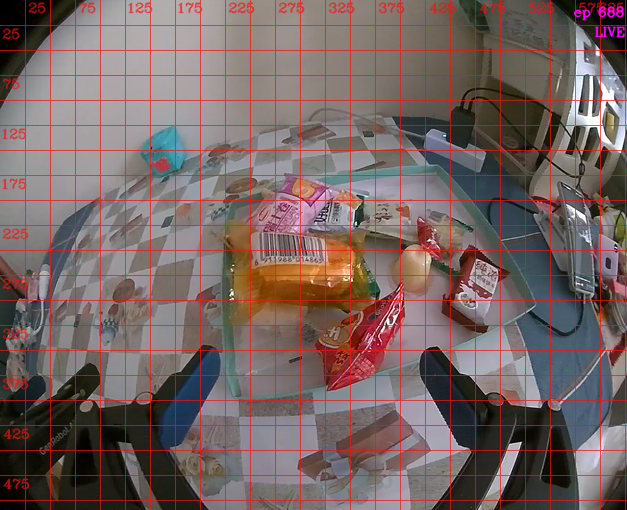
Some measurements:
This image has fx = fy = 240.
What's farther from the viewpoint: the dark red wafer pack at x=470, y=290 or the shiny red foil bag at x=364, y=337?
the dark red wafer pack
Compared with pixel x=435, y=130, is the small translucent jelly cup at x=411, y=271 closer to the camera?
yes
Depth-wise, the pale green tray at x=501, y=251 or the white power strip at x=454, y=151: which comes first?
the pale green tray
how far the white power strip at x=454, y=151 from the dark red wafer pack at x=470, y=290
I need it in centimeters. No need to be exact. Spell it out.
twenty-nine centimetres
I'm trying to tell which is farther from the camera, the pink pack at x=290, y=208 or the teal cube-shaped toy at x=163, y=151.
the teal cube-shaped toy
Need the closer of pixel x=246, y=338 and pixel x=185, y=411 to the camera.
pixel x=185, y=411
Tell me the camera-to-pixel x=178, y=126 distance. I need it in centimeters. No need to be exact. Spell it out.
forty centimetres
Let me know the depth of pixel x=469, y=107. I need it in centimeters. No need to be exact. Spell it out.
twenty-six centimetres
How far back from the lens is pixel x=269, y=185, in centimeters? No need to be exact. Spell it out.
thirty-three centimetres
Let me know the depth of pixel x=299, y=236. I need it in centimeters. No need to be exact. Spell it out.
sixteen centimetres
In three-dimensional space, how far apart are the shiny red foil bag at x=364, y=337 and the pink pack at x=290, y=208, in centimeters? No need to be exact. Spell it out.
thirteen centimetres
